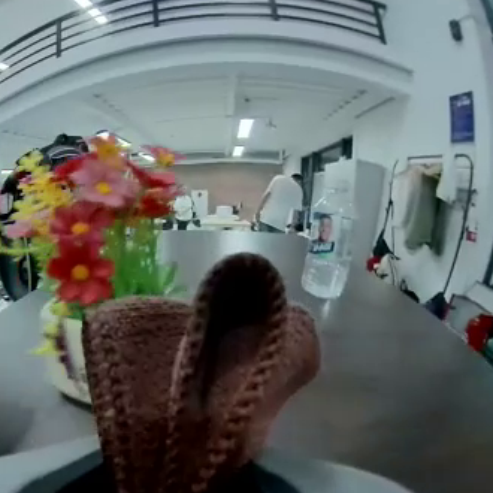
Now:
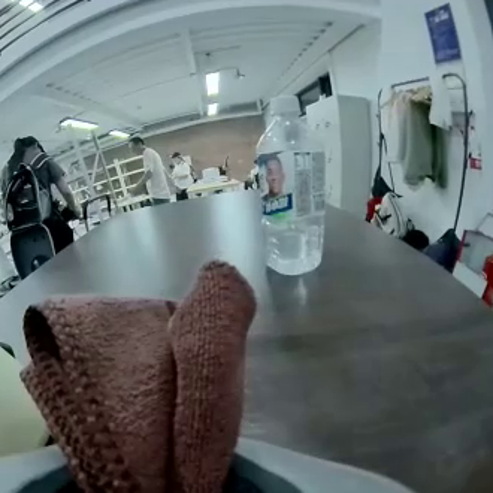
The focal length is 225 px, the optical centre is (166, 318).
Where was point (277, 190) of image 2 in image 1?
[325, 237]
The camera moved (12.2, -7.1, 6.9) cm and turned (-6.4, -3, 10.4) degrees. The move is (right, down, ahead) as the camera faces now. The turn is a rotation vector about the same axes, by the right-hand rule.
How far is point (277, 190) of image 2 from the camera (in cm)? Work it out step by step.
In image 1: (325, 237)
Lens distortion: too large to triangulate
Estimated depth ≈ 21.3 cm
